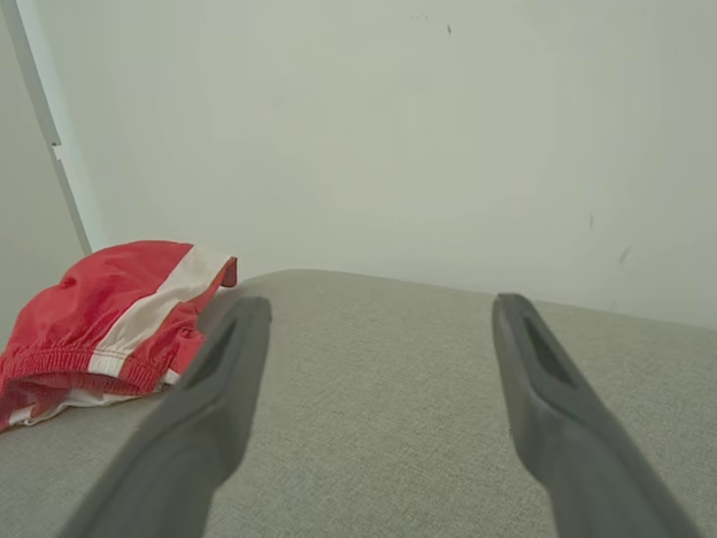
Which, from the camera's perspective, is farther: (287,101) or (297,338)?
(287,101)

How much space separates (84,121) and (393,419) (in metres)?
0.97

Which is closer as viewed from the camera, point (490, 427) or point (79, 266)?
point (490, 427)

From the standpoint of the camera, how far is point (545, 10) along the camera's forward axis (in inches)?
20.35

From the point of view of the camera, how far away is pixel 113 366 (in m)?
0.41

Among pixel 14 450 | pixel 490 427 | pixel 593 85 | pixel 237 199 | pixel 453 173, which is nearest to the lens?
pixel 490 427

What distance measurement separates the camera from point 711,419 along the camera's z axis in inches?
10.84

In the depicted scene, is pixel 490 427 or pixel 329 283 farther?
pixel 329 283

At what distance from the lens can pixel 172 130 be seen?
0.93 metres

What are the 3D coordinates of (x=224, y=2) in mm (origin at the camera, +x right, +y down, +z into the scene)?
(-173, -345, 763)

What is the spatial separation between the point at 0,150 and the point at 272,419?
3.070 ft

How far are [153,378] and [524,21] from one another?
452 mm

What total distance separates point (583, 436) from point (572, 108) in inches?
20.30

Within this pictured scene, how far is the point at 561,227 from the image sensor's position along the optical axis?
571 millimetres

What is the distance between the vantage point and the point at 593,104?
1.687 ft

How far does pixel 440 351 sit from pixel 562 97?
0.29m

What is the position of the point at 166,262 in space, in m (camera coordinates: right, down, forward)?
(-0.180, -0.006, 0.545)

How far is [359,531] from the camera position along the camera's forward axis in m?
0.26

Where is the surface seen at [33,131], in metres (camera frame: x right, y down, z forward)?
(-0.584, -0.247, 1.069)

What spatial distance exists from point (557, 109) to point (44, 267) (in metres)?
1.00

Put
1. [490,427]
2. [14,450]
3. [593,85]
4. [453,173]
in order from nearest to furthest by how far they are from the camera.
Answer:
[490,427] < [14,450] < [593,85] < [453,173]

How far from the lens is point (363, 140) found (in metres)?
0.70

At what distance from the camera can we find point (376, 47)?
0.65 meters
